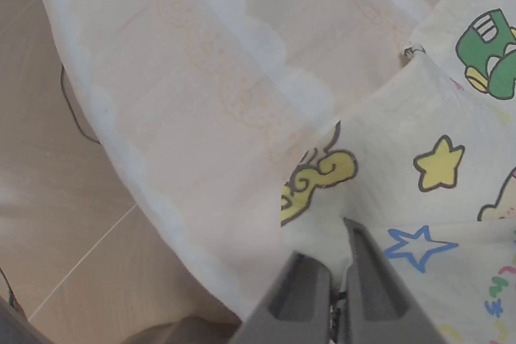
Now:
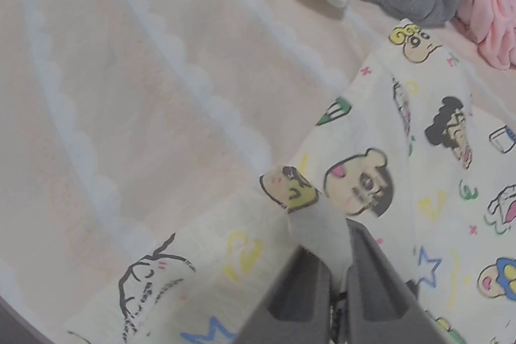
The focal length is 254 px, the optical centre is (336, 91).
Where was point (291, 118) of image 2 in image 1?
out of view
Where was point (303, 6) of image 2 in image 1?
out of view
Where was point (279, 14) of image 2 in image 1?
out of view
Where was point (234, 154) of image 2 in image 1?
out of view
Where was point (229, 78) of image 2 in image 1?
out of view
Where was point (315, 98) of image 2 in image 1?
out of view
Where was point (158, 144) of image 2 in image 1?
out of view
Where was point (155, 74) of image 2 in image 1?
out of view
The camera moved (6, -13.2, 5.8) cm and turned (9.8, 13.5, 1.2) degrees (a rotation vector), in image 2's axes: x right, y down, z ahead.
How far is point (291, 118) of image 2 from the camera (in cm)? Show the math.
Match in image 1: out of view, so can't triangulate
Depth ≈ 15.8 cm
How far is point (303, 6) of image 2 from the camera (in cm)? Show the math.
Match in image 1: out of view, so can't triangulate
Depth ≈ 21.5 cm
